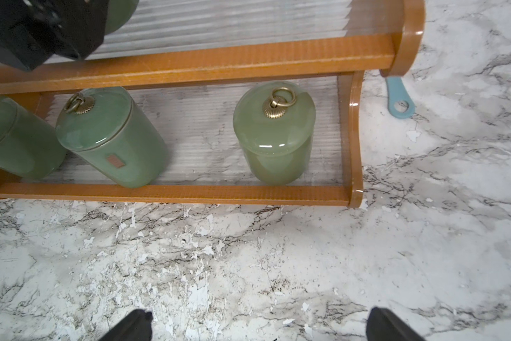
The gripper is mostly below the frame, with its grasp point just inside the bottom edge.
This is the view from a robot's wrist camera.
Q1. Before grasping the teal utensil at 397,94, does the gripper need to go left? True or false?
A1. false

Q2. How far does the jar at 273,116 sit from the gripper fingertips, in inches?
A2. 6.1 inches

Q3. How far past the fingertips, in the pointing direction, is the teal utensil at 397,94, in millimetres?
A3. 266 millimetres

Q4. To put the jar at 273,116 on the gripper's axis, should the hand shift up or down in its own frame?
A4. up

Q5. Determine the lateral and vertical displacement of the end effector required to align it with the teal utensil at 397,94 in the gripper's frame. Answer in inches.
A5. right by 7.3 inches and up by 2.2 inches

